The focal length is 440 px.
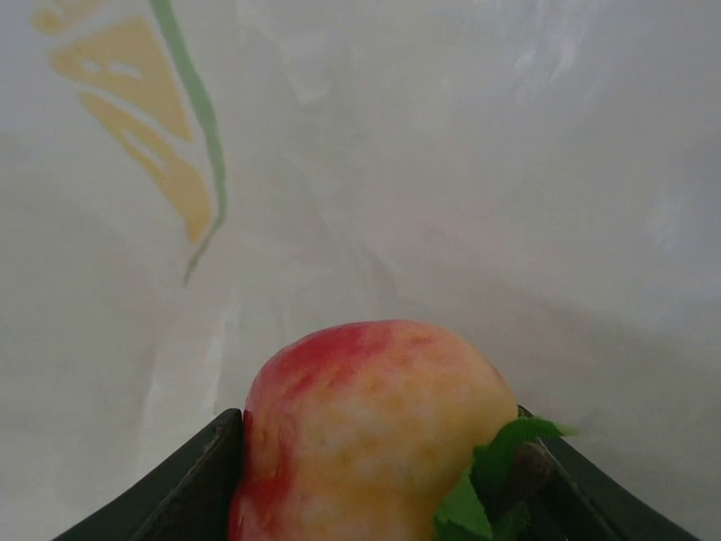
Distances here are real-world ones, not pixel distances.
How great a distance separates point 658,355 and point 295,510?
4.88 inches

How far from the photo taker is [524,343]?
0.163 m

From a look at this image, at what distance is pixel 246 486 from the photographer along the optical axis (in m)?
0.073

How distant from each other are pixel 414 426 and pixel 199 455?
36 millimetres

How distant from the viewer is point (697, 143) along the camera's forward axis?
0.156 meters

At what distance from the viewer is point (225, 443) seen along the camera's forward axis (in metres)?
0.078

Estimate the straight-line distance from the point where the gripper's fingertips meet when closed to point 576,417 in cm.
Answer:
8.5

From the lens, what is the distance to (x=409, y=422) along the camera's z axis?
7.7cm

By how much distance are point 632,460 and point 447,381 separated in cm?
8.9

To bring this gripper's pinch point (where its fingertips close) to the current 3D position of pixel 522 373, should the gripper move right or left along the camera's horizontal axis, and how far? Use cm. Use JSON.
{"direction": "right", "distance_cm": 5.5}

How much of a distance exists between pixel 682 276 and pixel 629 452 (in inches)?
2.33

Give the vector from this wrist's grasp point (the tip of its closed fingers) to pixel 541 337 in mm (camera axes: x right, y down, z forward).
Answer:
(63, -10, 66)

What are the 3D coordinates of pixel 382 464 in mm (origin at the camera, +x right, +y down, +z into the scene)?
(3, 32, 74)

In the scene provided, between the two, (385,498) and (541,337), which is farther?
(541,337)

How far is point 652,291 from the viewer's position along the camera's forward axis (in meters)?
0.146

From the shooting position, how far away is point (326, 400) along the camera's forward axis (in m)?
0.080

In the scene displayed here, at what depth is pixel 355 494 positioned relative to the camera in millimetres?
72

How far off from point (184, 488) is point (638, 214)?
16.6cm

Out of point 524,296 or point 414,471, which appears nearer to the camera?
point 414,471

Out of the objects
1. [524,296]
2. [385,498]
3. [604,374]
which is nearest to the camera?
[385,498]

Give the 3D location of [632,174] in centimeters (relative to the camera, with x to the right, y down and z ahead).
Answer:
(10.1, -3.7, 16.5)

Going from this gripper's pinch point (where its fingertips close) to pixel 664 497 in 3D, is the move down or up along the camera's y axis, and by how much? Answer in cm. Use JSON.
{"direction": "down", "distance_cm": 3.0}

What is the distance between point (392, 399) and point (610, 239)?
0.123m

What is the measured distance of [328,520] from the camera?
0.071 metres

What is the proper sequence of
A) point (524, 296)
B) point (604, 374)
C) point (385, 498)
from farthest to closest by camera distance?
point (524, 296) > point (604, 374) > point (385, 498)

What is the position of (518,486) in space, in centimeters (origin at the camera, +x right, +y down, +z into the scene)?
(2.4, 3.3, 6.7)
